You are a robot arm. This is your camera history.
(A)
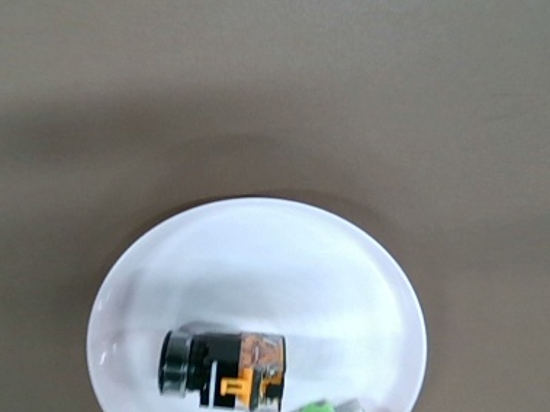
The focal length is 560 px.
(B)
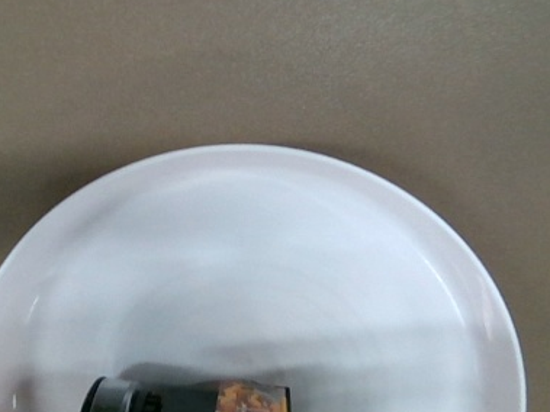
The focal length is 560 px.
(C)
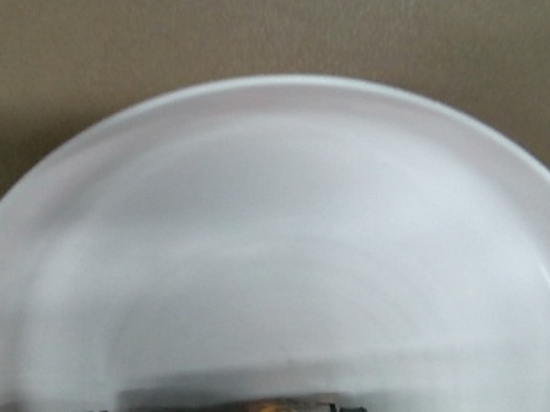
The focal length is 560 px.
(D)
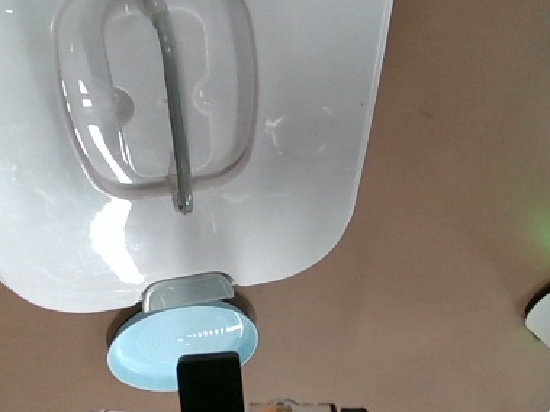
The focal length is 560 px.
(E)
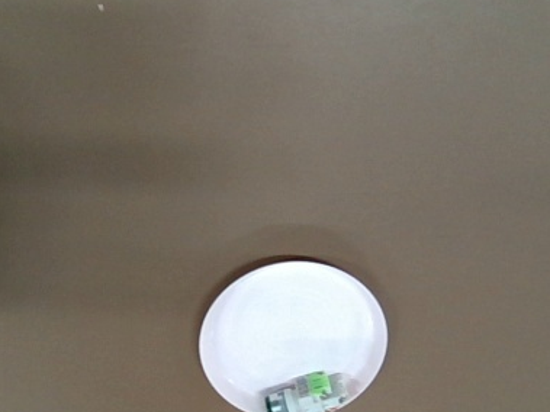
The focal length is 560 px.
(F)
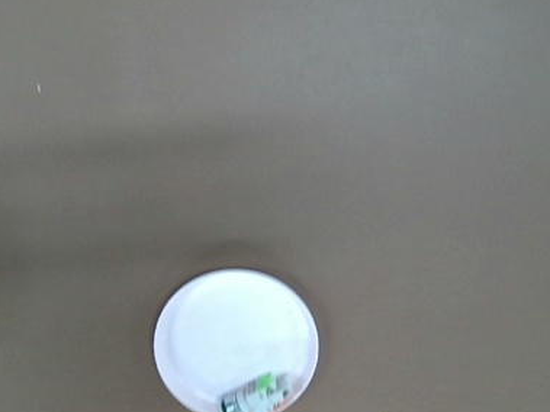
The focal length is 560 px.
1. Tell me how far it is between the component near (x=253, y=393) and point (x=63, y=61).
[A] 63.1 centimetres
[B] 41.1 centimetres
B
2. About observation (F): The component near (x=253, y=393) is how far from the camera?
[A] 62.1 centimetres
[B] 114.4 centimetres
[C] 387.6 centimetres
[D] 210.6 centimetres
A
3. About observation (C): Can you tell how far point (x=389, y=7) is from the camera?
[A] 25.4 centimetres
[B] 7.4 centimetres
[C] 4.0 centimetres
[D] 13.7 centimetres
D
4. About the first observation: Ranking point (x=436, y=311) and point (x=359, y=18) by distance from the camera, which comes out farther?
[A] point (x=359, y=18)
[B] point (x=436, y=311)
B
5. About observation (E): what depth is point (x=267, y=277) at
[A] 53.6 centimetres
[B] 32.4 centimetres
A
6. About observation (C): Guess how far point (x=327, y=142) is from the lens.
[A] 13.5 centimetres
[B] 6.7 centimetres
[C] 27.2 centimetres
A
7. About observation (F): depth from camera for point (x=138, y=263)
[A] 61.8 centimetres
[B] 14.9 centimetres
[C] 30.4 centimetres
A
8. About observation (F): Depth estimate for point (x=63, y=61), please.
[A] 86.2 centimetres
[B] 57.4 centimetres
B
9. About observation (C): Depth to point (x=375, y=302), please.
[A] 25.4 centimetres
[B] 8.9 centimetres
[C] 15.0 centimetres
C
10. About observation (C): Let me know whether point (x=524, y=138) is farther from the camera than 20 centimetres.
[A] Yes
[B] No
B
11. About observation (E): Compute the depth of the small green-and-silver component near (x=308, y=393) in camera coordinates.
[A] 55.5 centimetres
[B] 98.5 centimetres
A
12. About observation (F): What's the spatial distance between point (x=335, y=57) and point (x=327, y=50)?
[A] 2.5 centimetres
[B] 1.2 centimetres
B
